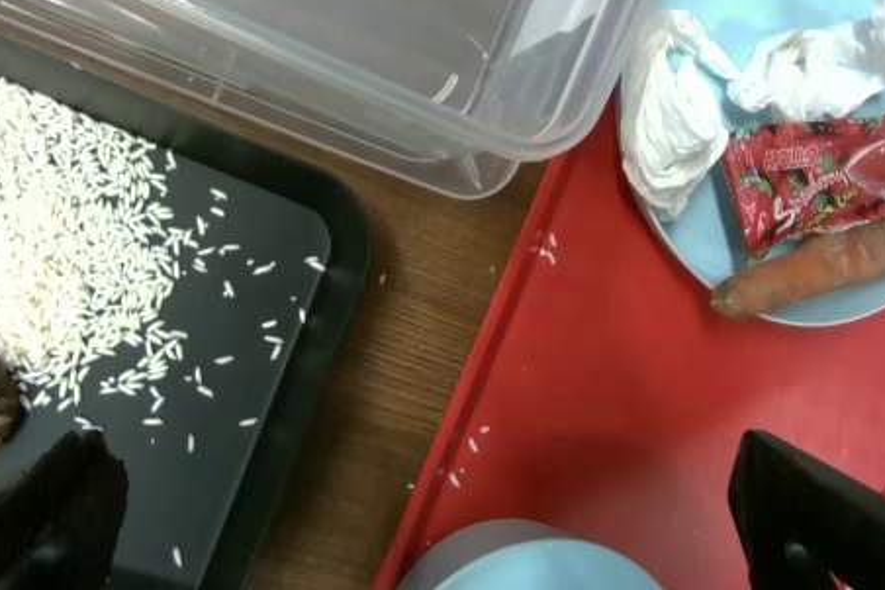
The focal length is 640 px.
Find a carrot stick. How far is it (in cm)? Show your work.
Location: (838, 257)
Edges: (821, 235), (843, 288)
Size in the image = sqrt((843 - 821)^2 + (288 - 235)^2) = 57 px
Physical size: about 2.3 cm
Depth = focal length * physical size / size in the image = 640 * 2.3 / 57 = 25.8 cm
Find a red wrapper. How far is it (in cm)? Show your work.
Location: (838, 169)
Edges: (837, 120), (867, 221)
Size in the image = sqrt((867 - 837)^2 + (221 - 120)^2) = 105 px
Physical size: about 4.4 cm
Depth = focal length * physical size / size in the image = 640 * 4.4 / 105 = 26.8 cm
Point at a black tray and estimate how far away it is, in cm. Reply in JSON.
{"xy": [280, 385], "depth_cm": 23.9}
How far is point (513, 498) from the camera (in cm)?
25.9
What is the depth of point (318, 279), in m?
0.24
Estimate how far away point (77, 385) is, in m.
0.22
